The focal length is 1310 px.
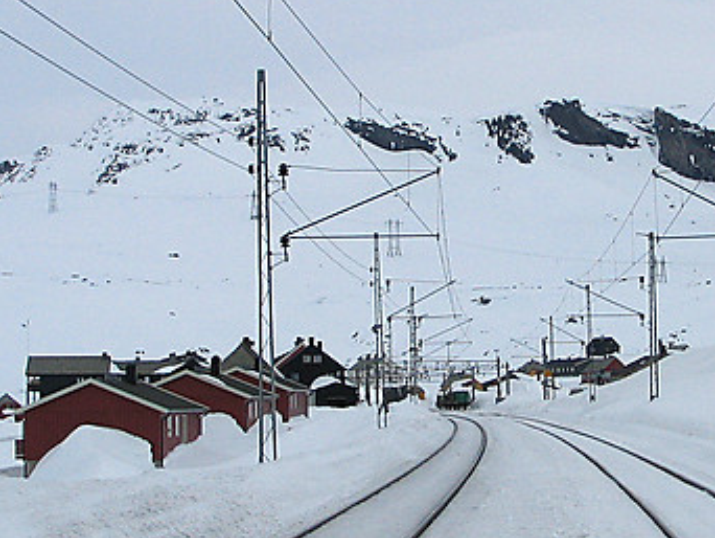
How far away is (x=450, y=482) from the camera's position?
106 feet

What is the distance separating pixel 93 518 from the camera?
64.0ft

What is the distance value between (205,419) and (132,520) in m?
50.7

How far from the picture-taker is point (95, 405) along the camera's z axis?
57162mm

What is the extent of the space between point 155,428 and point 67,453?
1179 cm

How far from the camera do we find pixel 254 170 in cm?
3781

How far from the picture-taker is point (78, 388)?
56.7 m

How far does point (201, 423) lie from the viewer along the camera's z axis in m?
69.2

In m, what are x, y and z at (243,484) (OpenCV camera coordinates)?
(-2.21, 4.26, 26.15)

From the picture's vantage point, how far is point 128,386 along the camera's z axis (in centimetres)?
5894

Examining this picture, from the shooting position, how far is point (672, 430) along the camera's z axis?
52.4m

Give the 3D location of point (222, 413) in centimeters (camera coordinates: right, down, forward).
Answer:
(-746, 813, 7451)

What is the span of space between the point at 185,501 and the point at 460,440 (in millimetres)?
35802

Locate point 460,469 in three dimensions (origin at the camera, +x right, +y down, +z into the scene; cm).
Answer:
(295, 571, 3701)

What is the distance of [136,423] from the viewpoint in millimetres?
57402
